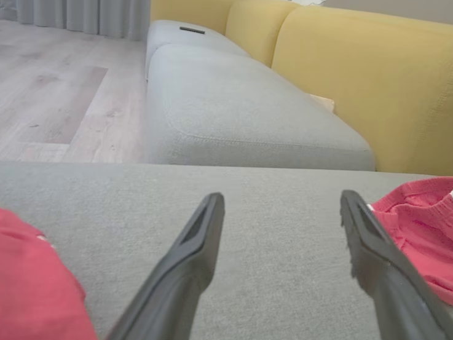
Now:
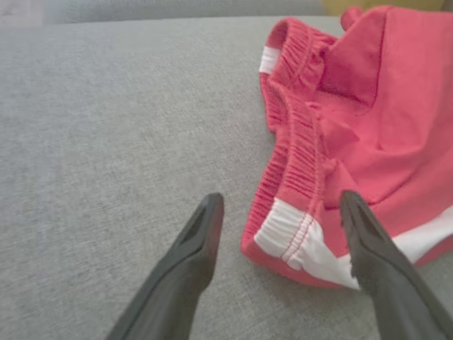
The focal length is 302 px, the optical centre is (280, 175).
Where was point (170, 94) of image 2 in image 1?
[258, 255]
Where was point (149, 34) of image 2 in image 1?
[241, 190]
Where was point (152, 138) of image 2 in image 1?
[245, 297]
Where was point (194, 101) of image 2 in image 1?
[276, 264]
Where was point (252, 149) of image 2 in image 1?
[319, 319]
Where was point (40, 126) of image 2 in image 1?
hidden
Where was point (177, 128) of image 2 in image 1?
[264, 290]
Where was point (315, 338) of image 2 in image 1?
out of view
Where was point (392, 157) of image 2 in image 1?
out of view
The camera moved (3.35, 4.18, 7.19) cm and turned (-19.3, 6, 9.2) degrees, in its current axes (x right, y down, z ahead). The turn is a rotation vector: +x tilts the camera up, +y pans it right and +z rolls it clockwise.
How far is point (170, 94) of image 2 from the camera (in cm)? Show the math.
Same point in image 1: (258, 255)
Lens distortion: small
With the camera's turn undone = (258, 255) rotated by (19.3, -6, -9.2) degrees = (232, 157)
Disparity in y = 157 - 94 = 63 px
Pixels from centre = 157 - 175 = -18 px
Depth = (focal length * move down - pixels from centre * move ahead) / disparity = (302 * 4.18 - (-18) * 7.19) / 63 = (1262.36 - (-129.42)) / 63 = 1391.78 / 63 = 22.1 cm
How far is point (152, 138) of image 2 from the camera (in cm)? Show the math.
Same point in image 1: (245, 297)
Lens distortion: small
With the camera's turn undone = (245, 297) rotated by (19.3, -6, -9.2) degrees = (227, 197)
Disparity in x = 227 - 152 = 75 px
Pixels from centre = 227 - 280 = -53 px
Depth = (focal length * move right - pixels from centre * move ahead) / disparity = (302 * 3.35 - (-53) * 7.19) / 75 = (1011.7 - (-381.07)) / 75 = 1392.77 / 75 = 18.6 cm
